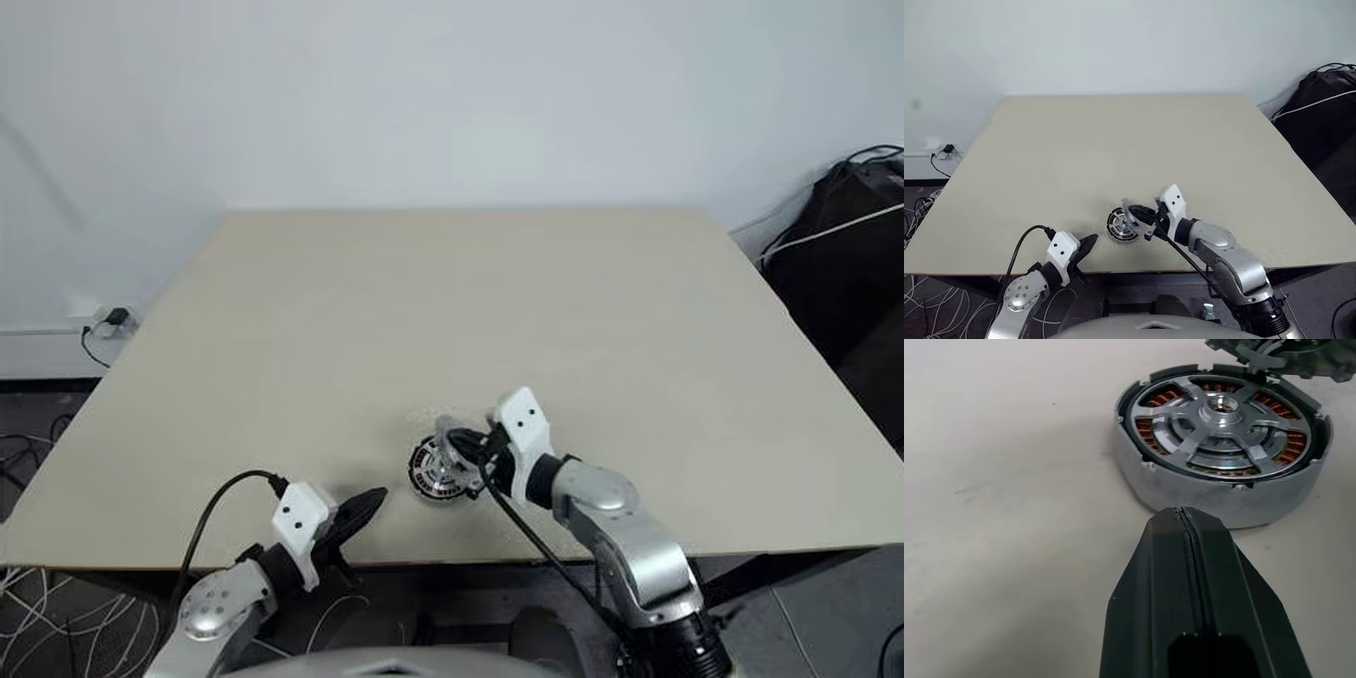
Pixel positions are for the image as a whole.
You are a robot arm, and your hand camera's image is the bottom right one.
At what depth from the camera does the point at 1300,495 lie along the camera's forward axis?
0.458 feet

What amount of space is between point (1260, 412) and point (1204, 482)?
47 mm

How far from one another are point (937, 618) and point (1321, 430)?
155 millimetres

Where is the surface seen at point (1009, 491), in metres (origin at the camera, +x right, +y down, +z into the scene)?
(-0.048, -0.007, 0.153)

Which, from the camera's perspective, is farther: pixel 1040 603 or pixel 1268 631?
pixel 1040 603

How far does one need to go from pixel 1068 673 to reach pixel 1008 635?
0.024 meters

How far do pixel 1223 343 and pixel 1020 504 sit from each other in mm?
105

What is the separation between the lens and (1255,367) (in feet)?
0.498

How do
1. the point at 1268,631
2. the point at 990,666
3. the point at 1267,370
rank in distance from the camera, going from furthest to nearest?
the point at 1267,370 > the point at 990,666 > the point at 1268,631

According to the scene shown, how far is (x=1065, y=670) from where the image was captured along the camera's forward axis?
0.345ft

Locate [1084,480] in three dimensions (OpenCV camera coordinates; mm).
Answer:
(-19, -12, 156)

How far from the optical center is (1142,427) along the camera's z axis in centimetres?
14.5

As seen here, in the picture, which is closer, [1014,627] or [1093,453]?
[1014,627]

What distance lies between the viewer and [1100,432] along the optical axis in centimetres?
17.4

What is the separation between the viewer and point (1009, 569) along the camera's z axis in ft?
0.431

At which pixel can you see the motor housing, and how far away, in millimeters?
(1222,444), 138 millimeters

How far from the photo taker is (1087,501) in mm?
149

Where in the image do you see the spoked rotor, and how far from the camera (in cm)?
(1227,410), 14.8 cm

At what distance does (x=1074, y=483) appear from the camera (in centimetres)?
15.5
